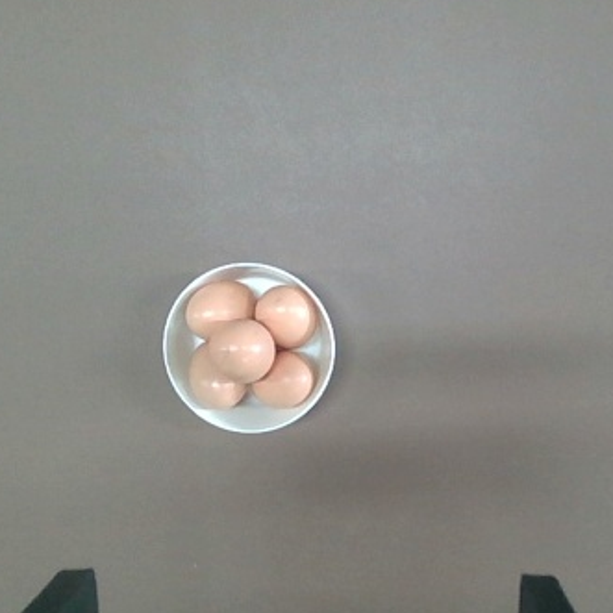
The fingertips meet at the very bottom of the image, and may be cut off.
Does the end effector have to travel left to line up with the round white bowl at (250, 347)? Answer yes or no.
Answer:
yes
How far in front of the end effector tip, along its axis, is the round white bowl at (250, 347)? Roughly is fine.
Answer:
approx. 31 cm
